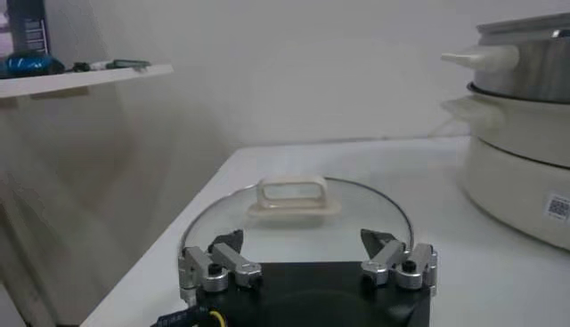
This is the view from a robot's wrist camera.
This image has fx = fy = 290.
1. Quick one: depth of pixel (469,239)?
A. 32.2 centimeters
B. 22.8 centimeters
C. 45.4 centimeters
A. 32.2 centimeters
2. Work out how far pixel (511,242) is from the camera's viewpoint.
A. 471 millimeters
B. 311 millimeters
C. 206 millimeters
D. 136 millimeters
B. 311 millimeters
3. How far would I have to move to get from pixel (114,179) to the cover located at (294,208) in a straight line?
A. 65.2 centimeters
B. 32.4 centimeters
A. 65.2 centimeters
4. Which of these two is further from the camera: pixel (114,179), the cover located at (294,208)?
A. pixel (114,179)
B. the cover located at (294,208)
A. pixel (114,179)
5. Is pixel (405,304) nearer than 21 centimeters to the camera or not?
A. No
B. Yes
B. Yes
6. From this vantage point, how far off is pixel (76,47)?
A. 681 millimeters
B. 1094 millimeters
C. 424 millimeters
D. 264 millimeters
A. 681 millimeters
